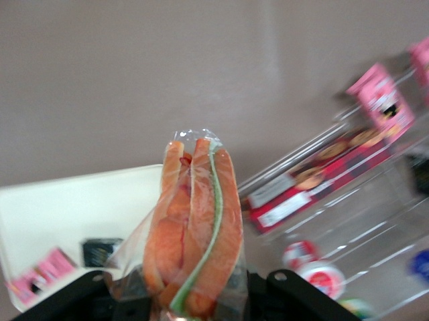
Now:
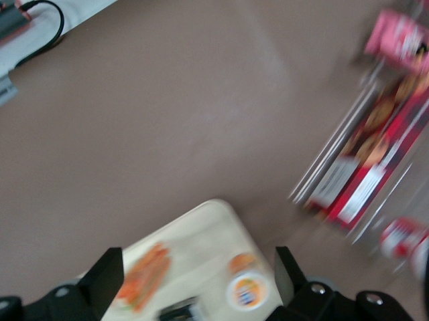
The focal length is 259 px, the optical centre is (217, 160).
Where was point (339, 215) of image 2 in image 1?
[258, 218]
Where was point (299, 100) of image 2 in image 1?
[277, 110]
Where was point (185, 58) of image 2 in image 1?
[192, 28]
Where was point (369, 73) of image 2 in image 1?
[346, 111]
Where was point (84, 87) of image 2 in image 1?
[89, 15]
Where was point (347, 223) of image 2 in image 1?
[262, 227]
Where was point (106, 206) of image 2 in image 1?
[72, 133]
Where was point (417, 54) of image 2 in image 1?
[385, 114]
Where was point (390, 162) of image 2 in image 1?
[318, 193]
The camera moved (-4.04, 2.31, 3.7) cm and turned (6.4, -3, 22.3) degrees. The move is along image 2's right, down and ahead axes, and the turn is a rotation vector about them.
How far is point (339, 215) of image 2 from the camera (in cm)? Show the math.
Same point in image 1: (258, 218)
Lens distortion: small
With the camera's turn undone = (258, 218) rotated by (-6.4, 3, -22.3) degrees = (299, 226)
Parallax in x = 299 - 339 = -40 px
Pixels from centre = 299 - 217 = 82 px
Depth = (focal length × move right - pixels from centre × move ahead) / parallax = (259 × (-4.04) - 82 × 3.7) / (-40) = (-1046.36 - 303.4) / (-40) = -1349.76 / (-40) = 33.7 cm
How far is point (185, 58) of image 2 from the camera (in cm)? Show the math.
Same point in image 1: (192, 28)
Lens distortion: small
With the camera's turn undone = (192, 28) rotated by (-6.4, 3, -22.3) degrees = (166, 78)
Parallax in y = 78 - 58 = 20 px
Pixels from centre = 78 - 160 = -82 px
Depth = (focal length × move down - pixels from centre × move ahead) / parallax = (259 × 2.31 - (-82) × 3.7) / 20 = (598.29 - (-303.4)) / 20 = 901.69 / 20 = 45.1 cm
